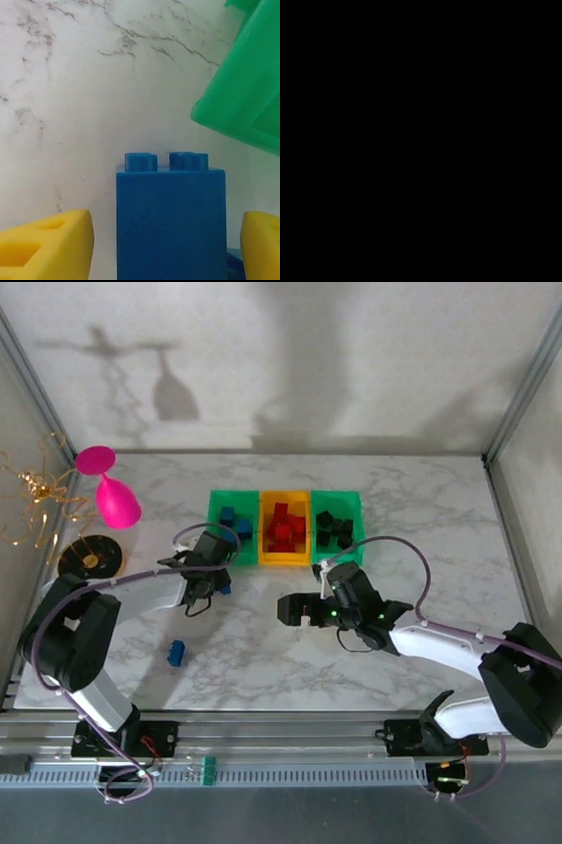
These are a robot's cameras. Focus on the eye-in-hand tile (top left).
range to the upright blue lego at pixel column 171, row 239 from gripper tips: 0.010 meters.
